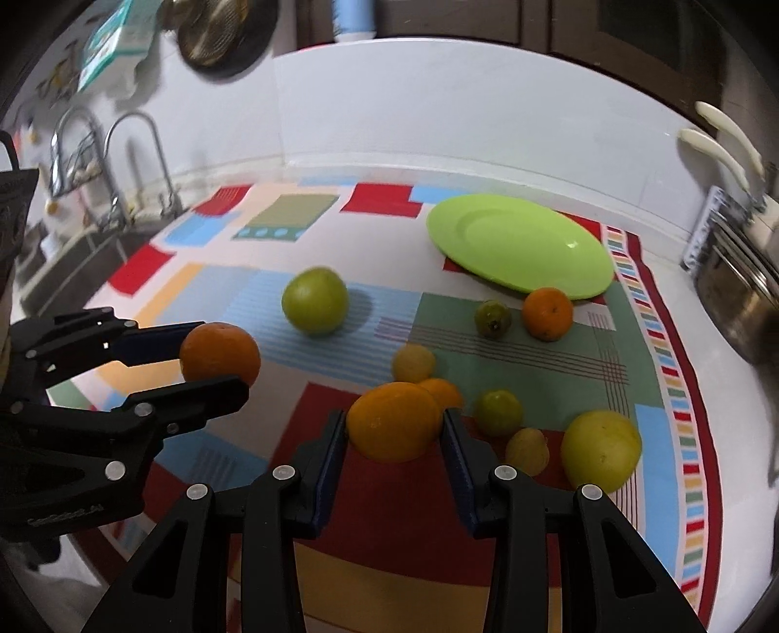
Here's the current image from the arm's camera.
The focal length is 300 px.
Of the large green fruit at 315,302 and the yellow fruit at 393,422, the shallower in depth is the yellow fruit.
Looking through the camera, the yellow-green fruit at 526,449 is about 6 inches away.
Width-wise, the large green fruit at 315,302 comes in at 2 inches.
